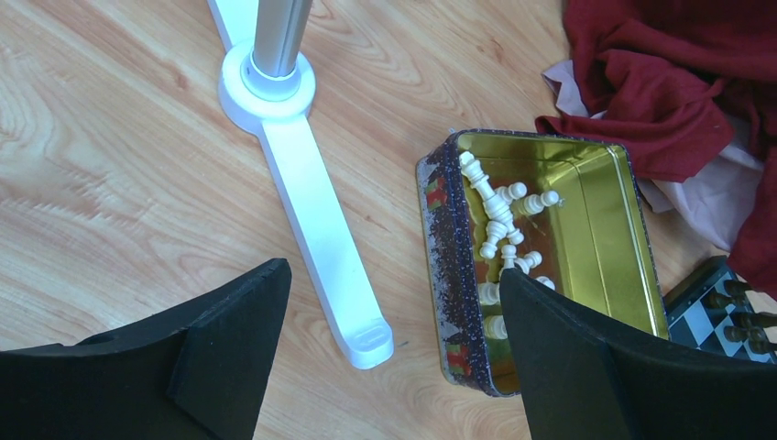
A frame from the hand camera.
1. How far must the end effector move forward until its tips are level with the dark red garment at column 675, row 59?
9.5 inches
2. How far do I shift left or right to line up with the small cream pawn at column 495, row 228?
right by 2.9 inches
3. Tell me the sideways distance I'd have to cover to line up with the dark red garment at column 675, row 59.
right by 9.2 inches
4. Would the small cream pawn at column 495, row 228 remain out ahead of the end effector after it moves 2.1 inches forward? Return a boolean.
true
